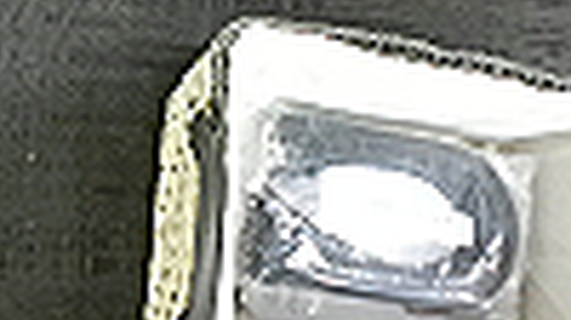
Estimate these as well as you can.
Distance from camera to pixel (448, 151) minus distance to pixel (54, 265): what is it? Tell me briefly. 75 millimetres.
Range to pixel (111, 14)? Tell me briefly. Somewhere near 468 millimetres.
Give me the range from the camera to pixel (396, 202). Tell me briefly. Roughly 473 millimetres from the viewpoint.
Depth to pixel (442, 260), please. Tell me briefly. Maybe 470 millimetres.
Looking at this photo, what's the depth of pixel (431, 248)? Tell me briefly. 473 millimetres or so.
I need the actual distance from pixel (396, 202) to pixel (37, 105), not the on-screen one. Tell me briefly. That's roughly 331 millimetres.
